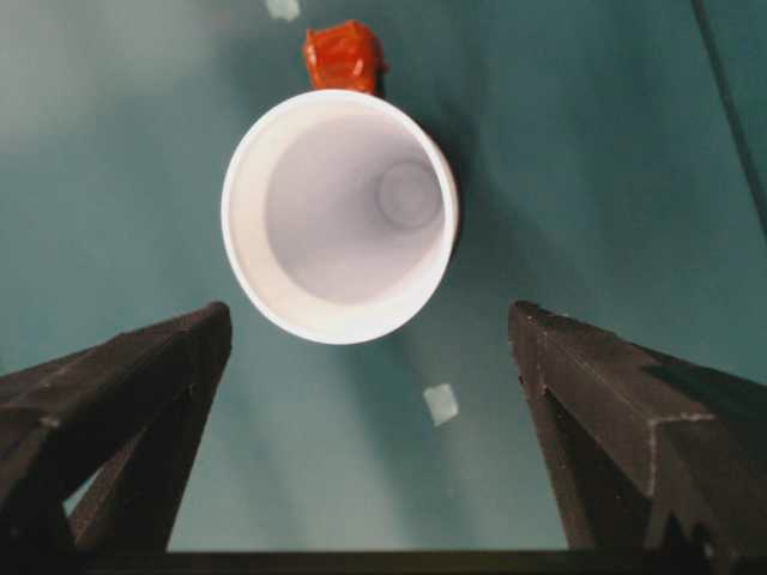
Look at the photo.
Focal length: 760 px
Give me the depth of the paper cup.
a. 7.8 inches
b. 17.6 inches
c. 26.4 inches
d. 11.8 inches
d

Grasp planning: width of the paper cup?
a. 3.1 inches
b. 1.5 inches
a

